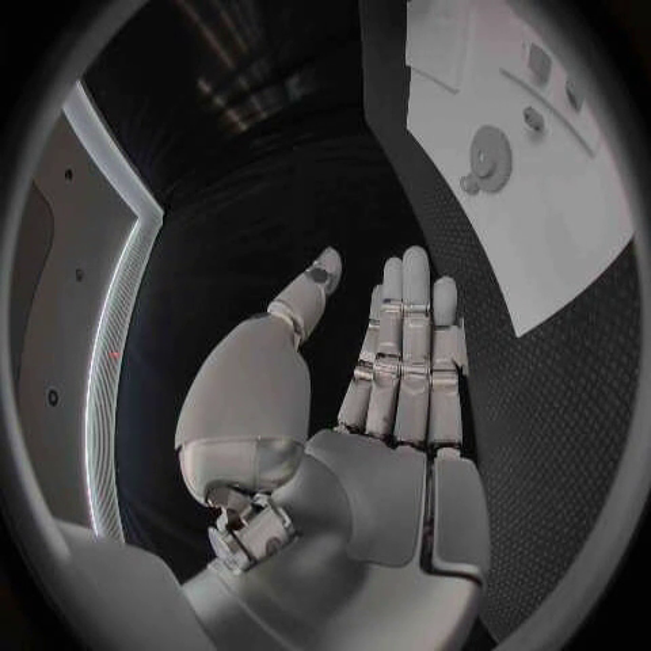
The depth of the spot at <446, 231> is 26.1 cm.
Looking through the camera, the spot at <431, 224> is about 30.8 cm away.
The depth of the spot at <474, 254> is 20.2 cm.
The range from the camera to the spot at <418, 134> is 24.9 cm.
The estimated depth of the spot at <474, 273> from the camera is 21.1 cm.
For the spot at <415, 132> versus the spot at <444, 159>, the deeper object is the spot at <415, 132>.
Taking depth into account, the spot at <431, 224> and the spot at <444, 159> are 11.6 cm apart.
